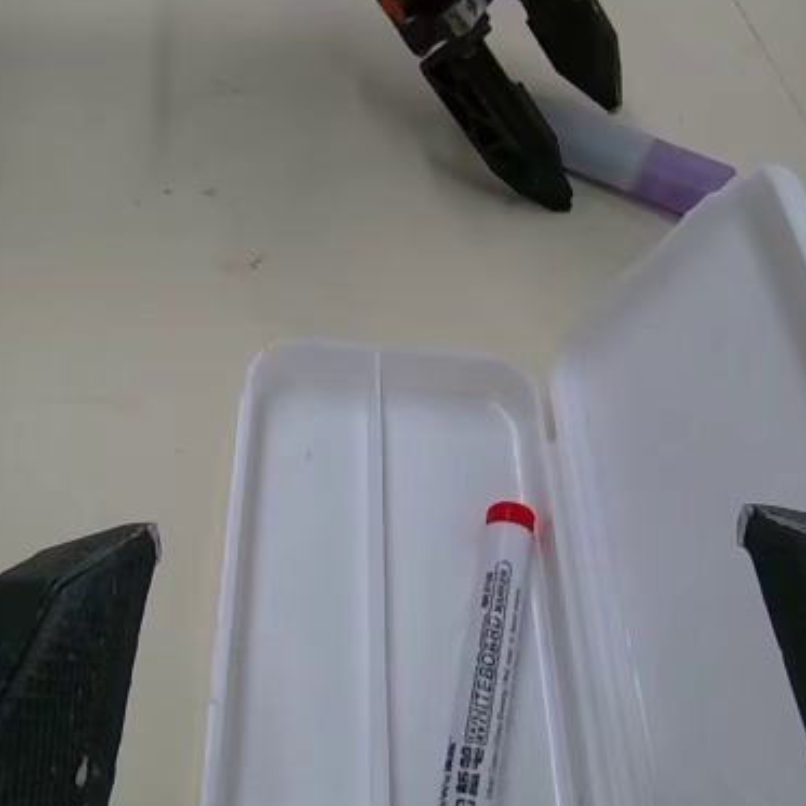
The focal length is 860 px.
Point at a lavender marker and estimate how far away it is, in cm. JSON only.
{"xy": [642, 156], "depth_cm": 32.5}
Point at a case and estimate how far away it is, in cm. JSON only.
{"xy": [318, 653], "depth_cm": 21.2}
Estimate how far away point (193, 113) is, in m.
0.323
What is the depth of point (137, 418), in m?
0.244
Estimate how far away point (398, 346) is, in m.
0.269
